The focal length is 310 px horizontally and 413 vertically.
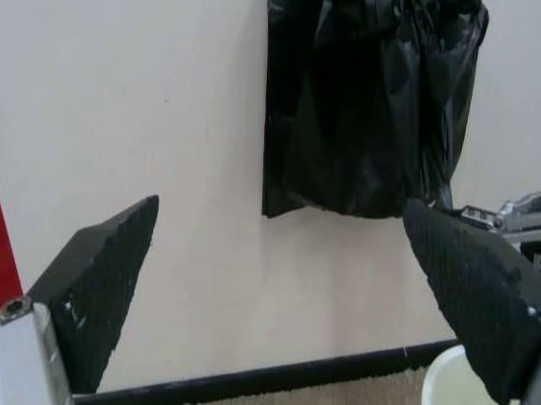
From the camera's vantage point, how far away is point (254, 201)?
56.4 centimetres

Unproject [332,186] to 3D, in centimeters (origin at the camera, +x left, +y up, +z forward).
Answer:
(-10.4, 1.9, 51.6)

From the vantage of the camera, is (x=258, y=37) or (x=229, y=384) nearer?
(x=258, y=37)

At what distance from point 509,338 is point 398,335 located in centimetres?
72.3

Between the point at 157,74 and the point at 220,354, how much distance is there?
16.98 inches

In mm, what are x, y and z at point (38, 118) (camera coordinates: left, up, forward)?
(350, 96, 453)

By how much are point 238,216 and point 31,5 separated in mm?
385

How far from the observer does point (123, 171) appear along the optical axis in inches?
19.77

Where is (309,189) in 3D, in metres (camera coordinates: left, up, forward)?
(-0.066, 0.015, 0.513)

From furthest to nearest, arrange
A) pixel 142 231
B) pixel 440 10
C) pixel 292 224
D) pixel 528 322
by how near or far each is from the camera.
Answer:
pixel 292 224 > pixel 440 10 > pixel 142 231 > pixel 528 322

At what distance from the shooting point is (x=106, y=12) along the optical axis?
0.43 metres

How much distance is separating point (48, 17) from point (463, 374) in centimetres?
69.1

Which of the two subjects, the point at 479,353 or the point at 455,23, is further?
the point at 455,23

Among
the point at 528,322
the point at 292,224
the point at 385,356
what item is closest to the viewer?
the point at 528,322

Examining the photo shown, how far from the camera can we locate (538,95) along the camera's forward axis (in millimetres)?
621

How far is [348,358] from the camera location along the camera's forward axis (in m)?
0.72

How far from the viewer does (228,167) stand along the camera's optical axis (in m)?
0.54

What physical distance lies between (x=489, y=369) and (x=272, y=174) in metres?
0.42

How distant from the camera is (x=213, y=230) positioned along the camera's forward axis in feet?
1.85

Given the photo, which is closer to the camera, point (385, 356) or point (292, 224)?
point (292, 224)

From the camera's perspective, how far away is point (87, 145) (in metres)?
0.48

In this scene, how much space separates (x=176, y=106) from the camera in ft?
1.61

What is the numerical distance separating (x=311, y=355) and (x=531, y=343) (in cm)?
66.4
